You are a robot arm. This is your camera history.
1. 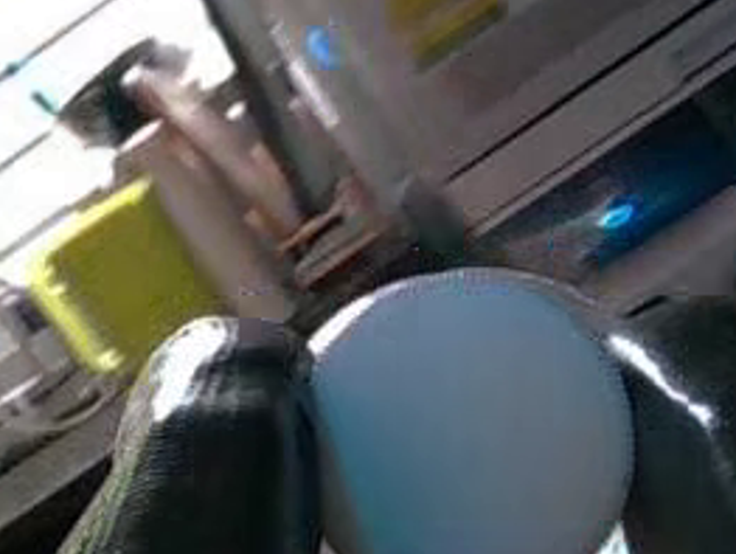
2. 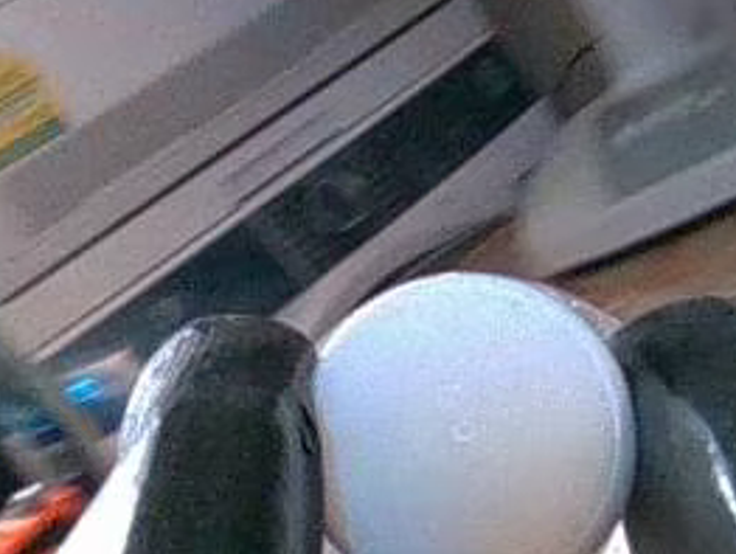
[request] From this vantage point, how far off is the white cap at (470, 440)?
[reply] 9.2 cm
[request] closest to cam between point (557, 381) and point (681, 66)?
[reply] Point (557, 381)
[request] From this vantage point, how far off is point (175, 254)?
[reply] 89.5 cm
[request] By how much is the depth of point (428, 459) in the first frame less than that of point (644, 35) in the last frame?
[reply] 63.3 cm
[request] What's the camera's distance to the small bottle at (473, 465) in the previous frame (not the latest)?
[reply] 8.9 cm
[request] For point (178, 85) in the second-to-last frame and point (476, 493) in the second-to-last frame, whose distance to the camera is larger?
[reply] Point (178, 85) in the second-to-last frame
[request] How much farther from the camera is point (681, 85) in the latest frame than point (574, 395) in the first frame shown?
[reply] 58.7 cm
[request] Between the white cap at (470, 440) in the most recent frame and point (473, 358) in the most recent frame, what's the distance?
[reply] 0.7 cm
